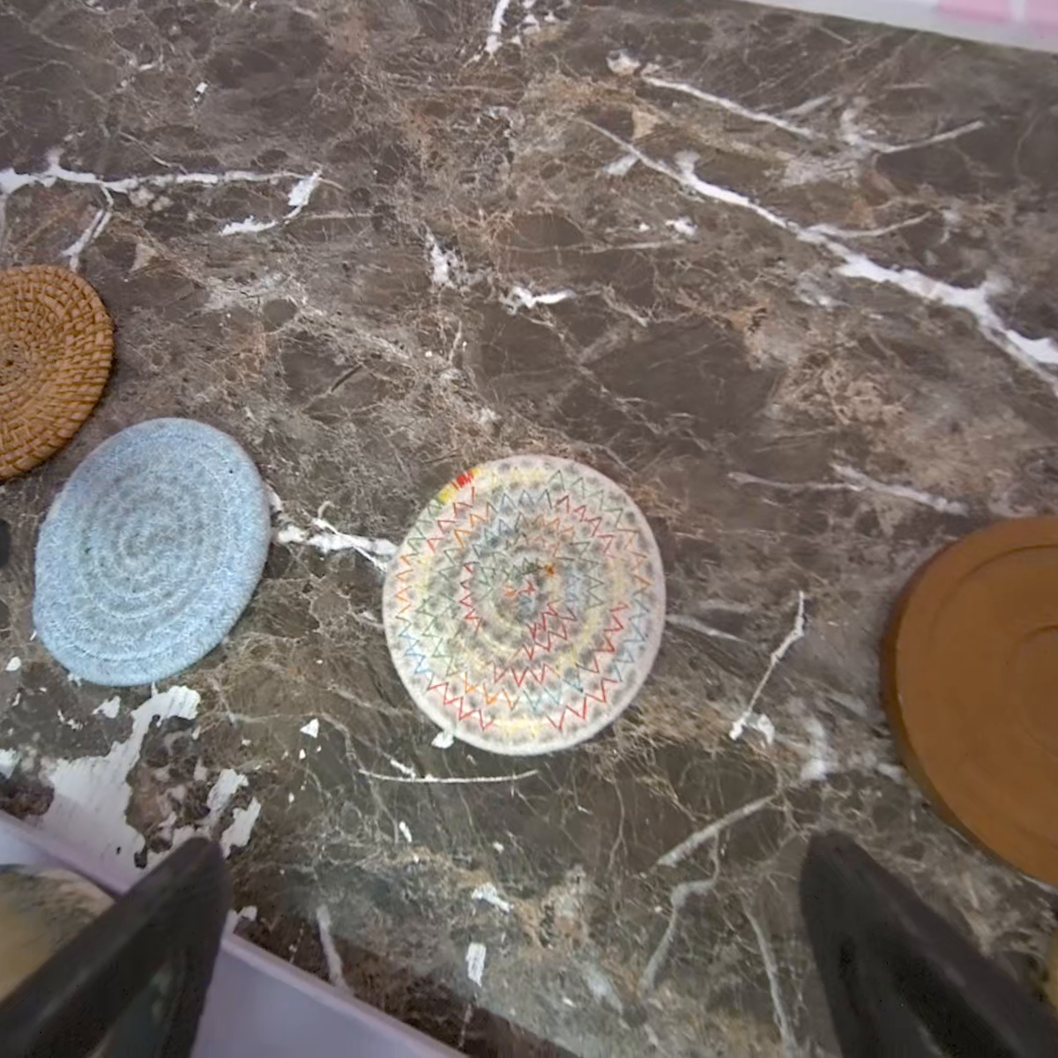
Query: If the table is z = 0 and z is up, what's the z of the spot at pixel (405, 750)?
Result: approx. 0.0cm
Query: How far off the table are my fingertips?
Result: approx. 12.3cm
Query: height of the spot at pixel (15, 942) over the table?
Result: approx. 6.1cm
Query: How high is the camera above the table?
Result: approx. 22.6cm
